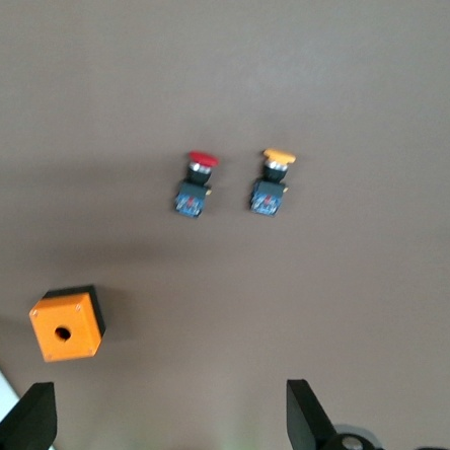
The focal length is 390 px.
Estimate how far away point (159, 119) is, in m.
0.486
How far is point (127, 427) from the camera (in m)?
0.644
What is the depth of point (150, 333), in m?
0.586
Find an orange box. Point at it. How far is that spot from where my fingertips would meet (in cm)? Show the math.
Where the fingertips would meet: pixel (171, 387), depth ≈ 16.4 cm
Orange box: pixel (67, 321), depth ≈ 51.1 cm
Forward = object depth − fingertip depth = 51.1 − 16.4 = 34.7 cm
Right of the fingertips ≈ -15.8 cm
Down from the fingertips ≈ 4.1 cm
Distance = √(forward² + right² + down²) = √(34.7² + (-15.8)² + 4.1²) = 38.3 cm
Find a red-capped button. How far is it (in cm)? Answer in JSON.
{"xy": [200, 157], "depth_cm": 47.8}
